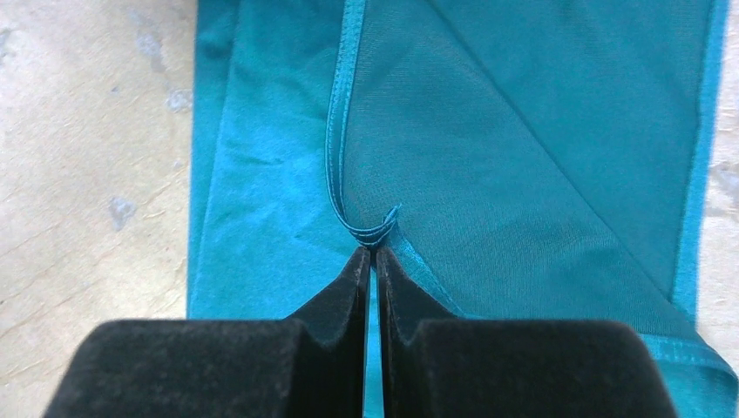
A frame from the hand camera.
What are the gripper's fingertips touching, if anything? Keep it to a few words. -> the teal cloth's edge
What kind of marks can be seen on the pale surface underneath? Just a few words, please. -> small specks and scratches
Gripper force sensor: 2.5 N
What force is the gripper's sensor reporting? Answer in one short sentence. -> The gripper force sensor reads 2.5 N.
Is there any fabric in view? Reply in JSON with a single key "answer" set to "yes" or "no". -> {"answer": "yes"}
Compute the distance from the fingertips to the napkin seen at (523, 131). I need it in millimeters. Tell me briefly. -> approx 90 mm
